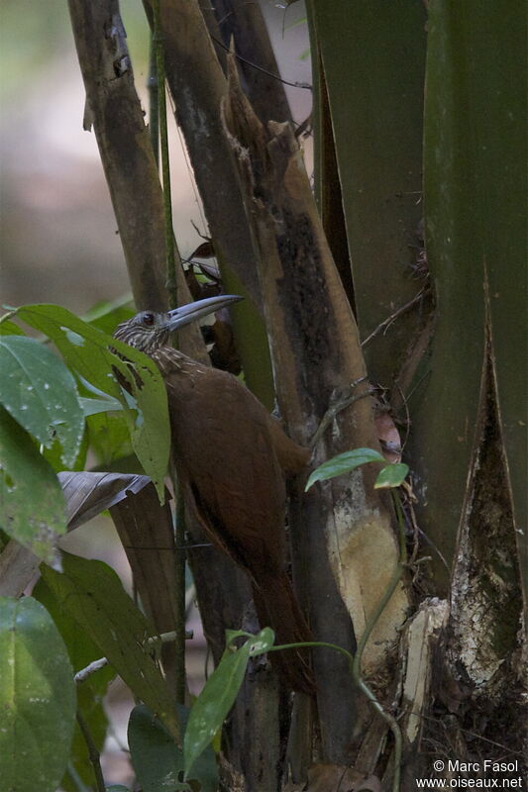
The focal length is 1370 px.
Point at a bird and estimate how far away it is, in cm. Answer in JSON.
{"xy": [233, 473], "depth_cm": 93.6}
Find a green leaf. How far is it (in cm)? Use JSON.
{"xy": [102, 376], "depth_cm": 75.0}
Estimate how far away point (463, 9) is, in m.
0.779
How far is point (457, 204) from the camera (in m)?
0.801
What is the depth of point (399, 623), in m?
0.823
